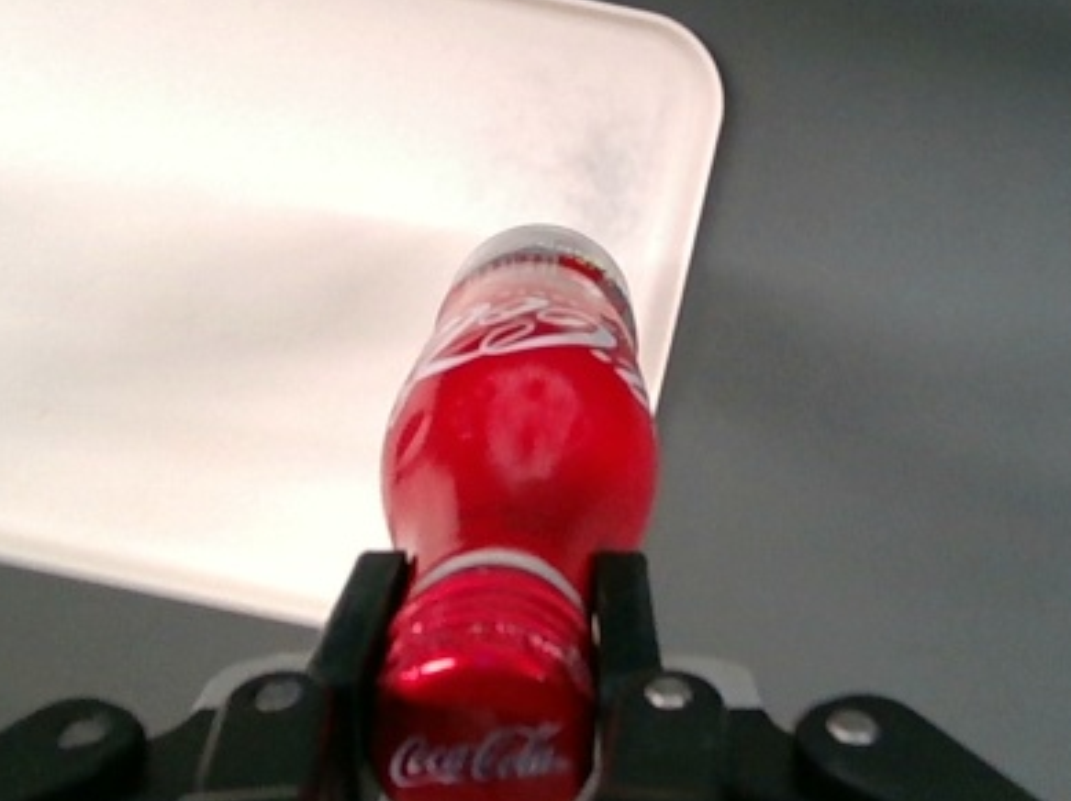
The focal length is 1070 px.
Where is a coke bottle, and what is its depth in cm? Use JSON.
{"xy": [518, 461], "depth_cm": 16.4}
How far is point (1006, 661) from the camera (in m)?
0.44
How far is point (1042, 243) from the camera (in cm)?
41.4
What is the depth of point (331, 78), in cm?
40.8
